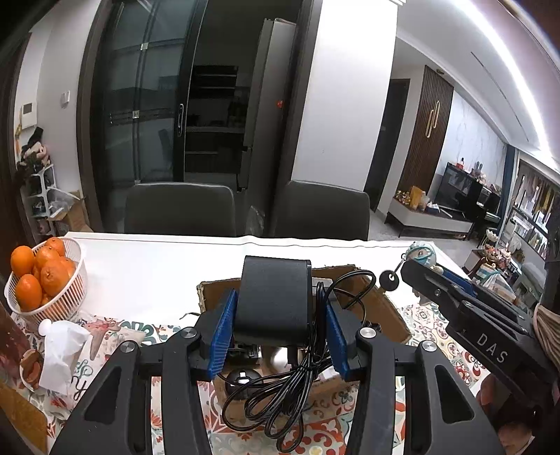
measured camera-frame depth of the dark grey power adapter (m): 0.105
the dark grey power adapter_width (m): 0.037
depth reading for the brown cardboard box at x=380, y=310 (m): 0.265
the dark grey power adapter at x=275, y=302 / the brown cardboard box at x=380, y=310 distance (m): 0.227
